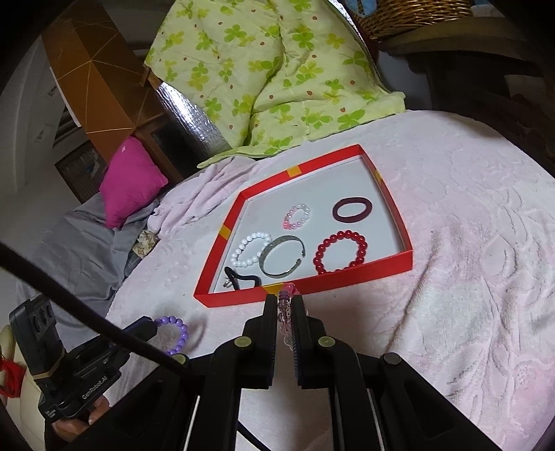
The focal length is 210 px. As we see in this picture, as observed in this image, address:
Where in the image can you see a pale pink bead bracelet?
[284,312]

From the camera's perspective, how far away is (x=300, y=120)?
666mm

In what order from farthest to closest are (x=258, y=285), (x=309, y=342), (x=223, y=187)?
(x=223, y=187) > (x=258, y=285) > (x=309, y=342)

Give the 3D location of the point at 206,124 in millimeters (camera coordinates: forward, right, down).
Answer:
(908, -377, -611)

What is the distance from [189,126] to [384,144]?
3.266 ft

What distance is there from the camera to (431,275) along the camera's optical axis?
0.523 feet

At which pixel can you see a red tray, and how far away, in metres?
(354, 274), 0.185 metres

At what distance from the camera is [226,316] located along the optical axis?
255 mm

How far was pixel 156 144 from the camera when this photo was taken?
33.10 inches

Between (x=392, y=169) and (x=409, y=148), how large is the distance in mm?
83

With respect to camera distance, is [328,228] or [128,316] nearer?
[328,228]

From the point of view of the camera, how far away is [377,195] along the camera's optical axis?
0.265m

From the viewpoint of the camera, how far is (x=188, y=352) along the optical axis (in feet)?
0.797

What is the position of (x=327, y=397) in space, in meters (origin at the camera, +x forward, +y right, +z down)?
(0.136, 0.037, 0.122)

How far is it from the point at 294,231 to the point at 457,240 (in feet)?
0.689

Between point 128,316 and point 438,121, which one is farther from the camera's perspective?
point 128,316

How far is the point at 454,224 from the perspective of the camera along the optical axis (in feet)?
0.588

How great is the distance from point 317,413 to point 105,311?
31.11 inches

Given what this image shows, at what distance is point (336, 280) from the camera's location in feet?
0.636
